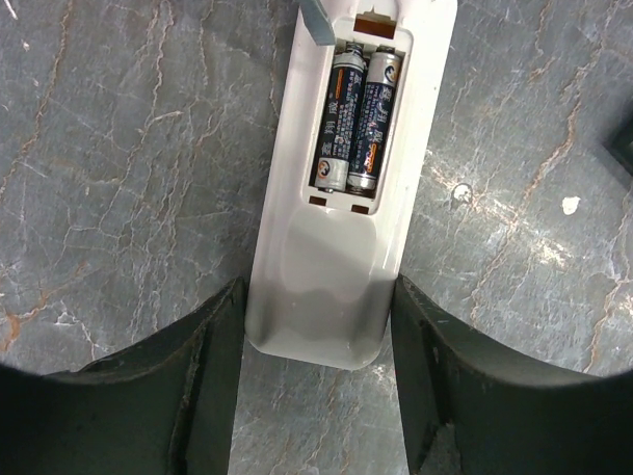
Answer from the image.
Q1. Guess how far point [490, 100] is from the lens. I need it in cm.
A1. Approximately 14.3 centimetres

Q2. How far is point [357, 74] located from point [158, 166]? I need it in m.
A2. Approximately 0.077 metres

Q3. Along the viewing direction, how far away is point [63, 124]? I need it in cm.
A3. Approximately 14.7 centimetres

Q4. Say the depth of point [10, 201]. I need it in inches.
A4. Approximately 5.9 inches

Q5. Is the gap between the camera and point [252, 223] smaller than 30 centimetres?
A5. Yep

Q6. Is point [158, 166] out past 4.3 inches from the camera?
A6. Yep

